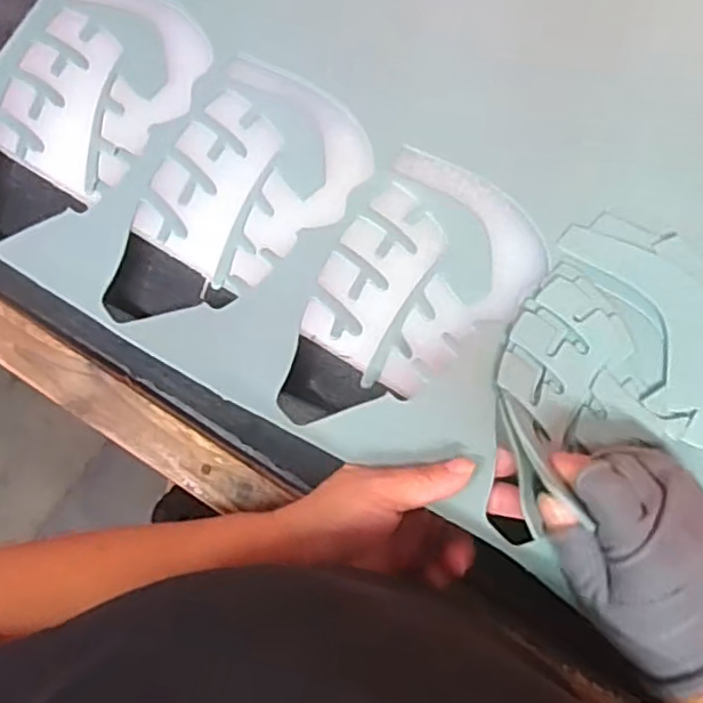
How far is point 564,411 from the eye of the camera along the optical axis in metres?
0.426

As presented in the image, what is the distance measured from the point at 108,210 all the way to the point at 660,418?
14.18 inches

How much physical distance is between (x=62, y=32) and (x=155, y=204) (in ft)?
0.462

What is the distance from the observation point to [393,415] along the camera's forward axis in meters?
0.401

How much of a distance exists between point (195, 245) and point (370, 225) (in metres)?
0.111

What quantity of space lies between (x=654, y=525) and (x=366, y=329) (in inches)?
7.24

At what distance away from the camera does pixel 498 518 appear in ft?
1.273

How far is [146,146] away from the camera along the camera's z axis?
459mm

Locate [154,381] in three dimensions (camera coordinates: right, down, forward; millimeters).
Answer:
(-129, 19, 460)

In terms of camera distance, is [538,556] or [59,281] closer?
[538,556]

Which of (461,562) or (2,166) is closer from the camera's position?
(461,562)

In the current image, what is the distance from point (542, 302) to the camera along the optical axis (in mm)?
442

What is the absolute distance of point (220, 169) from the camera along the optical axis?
0.457 m

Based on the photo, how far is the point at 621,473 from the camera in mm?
364

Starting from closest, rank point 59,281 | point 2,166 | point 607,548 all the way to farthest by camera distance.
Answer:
point 607,548 → point 59,281 → point 2,166

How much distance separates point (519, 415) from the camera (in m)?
0.403

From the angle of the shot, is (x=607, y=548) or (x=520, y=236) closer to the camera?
(x=607, y=548)

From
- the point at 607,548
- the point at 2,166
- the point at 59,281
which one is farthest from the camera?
the point at 2,166

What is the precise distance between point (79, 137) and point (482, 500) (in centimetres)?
33.8

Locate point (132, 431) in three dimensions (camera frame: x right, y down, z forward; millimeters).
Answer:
(-135, 49, 434)

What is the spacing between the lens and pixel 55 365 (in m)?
0.441

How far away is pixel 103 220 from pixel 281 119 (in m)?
0.133

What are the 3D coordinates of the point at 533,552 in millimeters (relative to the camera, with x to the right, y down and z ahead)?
(93, 104, 381)
